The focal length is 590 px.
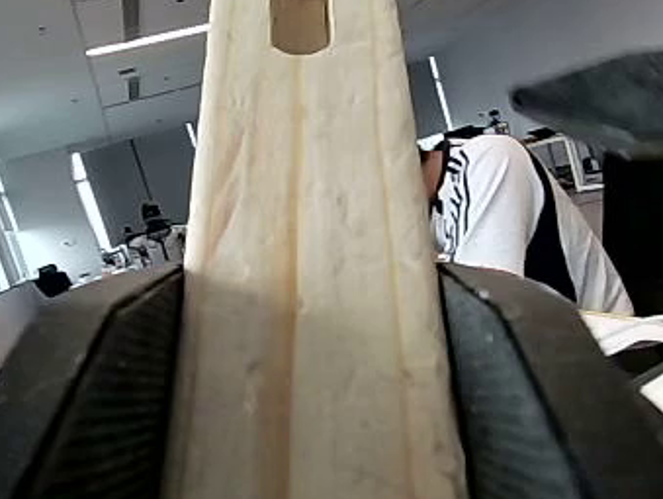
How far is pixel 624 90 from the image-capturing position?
146 millimetres

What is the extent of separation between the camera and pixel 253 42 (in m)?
0.11

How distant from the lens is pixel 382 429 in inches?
2.96

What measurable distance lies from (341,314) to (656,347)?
813 millimetres

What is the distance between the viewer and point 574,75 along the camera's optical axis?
15.0cm

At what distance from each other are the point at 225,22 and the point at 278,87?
19 mm

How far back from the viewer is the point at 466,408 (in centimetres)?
7.8

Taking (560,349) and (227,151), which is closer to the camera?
(560,349)

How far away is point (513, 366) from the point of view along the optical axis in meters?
0.07

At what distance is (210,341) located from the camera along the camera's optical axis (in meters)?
0.08

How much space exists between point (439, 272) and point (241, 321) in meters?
0.03

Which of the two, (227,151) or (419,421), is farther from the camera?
(227,151)

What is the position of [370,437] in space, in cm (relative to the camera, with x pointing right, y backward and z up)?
(0.5, -7.5, -2.4)

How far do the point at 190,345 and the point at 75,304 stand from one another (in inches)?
0.68

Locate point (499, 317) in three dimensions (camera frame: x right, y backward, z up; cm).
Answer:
(2.0, -7.0, -0.8)

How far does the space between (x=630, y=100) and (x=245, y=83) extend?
0.317 feet

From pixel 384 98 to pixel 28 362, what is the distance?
0.07 m

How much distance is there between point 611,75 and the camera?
14.9 centimetres

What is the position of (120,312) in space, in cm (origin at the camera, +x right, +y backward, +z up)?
(-2.5, -7.0, -0.7)

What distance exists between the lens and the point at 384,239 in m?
0.09
